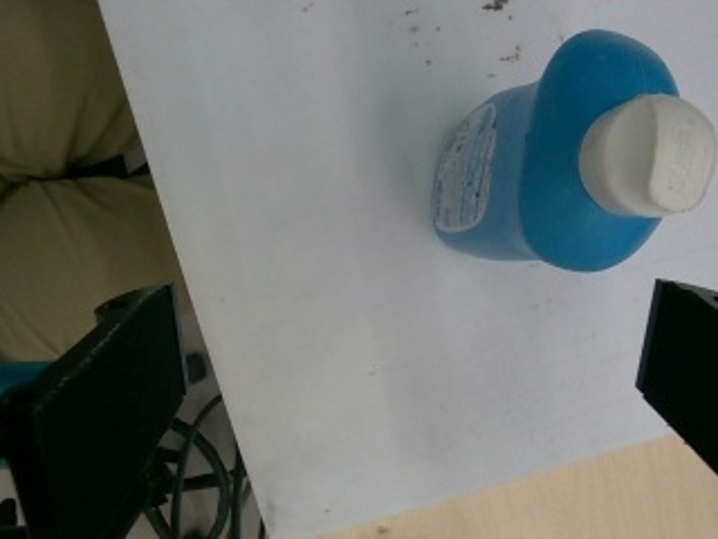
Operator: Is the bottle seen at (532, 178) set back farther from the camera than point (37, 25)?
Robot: no
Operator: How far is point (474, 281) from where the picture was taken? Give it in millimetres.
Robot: 325 millimetres
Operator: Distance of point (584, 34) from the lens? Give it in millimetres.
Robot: 162 millimetres
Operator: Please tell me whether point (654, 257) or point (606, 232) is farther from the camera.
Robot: point (654, 257)
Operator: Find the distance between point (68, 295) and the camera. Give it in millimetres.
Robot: 410 millimetres
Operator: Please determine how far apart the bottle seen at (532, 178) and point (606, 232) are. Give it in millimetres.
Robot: 29 millimetres
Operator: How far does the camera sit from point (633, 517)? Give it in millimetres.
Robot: 367 millimetres
